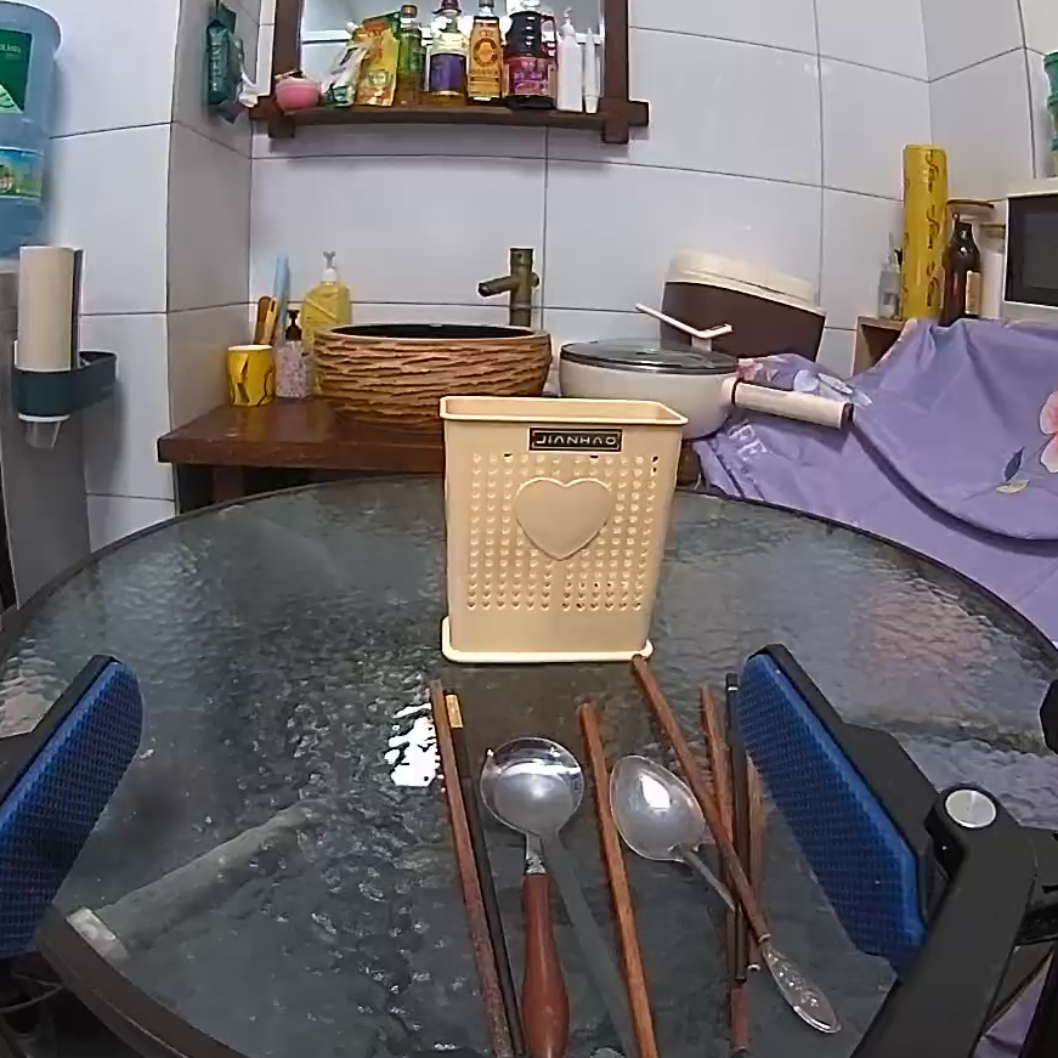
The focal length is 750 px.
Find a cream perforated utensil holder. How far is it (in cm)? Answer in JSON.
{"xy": [560, 537], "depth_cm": 42.9}
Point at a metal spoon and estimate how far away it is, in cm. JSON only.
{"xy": [685, 853], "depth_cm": 26.8}
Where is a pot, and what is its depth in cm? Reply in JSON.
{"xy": [643, 379], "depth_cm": 101.3}
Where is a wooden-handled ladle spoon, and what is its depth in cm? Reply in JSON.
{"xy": [533, 853], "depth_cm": 27.7}
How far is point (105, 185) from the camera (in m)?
1.042
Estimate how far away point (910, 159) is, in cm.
119.1
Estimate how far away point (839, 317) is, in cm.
141.6
